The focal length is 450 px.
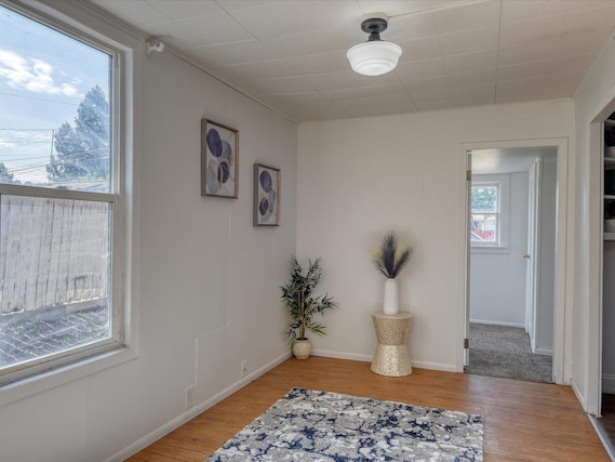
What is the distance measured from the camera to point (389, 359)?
3793 mm

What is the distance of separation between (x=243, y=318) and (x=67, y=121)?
1.96m

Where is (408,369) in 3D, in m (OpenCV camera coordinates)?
(0.87, 1.19, 3.82)

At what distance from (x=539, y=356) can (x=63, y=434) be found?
420 centimetres

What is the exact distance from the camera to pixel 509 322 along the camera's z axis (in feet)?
19.4

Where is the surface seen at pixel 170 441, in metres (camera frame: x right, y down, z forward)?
(-0.79, 1.21, 2.57)

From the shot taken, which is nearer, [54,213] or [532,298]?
[54,213]

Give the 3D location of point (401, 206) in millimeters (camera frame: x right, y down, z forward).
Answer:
(878, -232, 4143)

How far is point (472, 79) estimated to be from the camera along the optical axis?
10.4 ft

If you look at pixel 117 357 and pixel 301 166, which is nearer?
pixel 117 357

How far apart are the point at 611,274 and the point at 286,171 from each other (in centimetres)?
282

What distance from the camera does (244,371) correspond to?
354 centimetres

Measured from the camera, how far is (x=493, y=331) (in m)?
5.54

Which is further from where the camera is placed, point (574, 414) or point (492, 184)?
point (492, 184)

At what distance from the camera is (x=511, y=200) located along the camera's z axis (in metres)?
6.04

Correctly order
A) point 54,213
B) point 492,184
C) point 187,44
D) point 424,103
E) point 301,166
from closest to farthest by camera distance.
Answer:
point 54,213
point 187,44
point 424,103
point 301,166
point 492,184

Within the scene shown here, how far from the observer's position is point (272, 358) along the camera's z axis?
401 cm

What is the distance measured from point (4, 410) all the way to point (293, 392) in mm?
1990

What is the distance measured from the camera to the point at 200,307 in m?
2.99

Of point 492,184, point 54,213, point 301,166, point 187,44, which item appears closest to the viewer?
point 54,213

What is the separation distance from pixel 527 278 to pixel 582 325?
2308mm

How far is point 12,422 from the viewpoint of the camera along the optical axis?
1832 mm

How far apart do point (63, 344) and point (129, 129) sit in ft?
3.71
